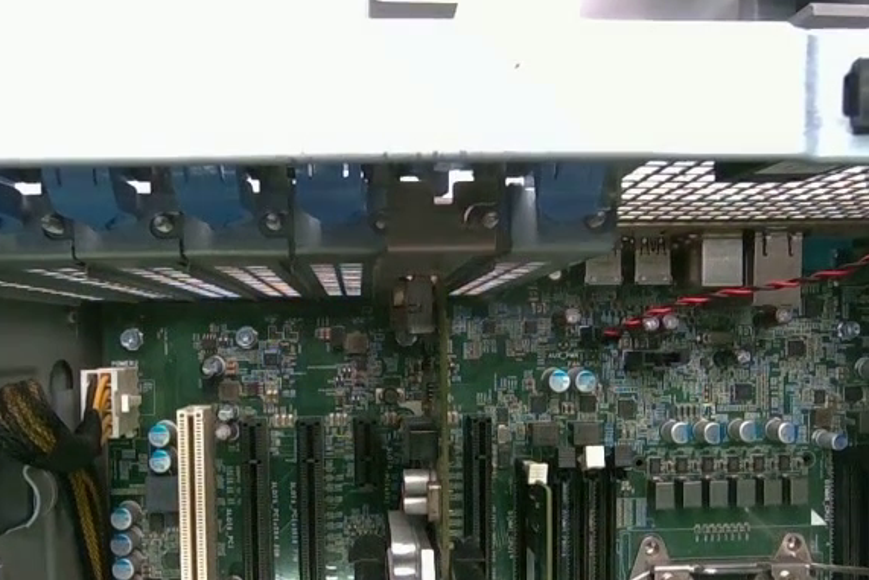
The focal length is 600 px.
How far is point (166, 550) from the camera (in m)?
0.22
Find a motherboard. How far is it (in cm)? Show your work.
Pixel: (639, 465)
Edge pixels: (109, 457), (832, 486)
Span in the image = √((832 - 109)² + (486 - 457)²) = 724 px
Actual span ≈ 28.0 cm
Depth = focal length × actual span / span in the image = 600 × 28.0 / 724 = 23.2 cm
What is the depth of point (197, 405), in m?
0.22
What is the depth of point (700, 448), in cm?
23.1
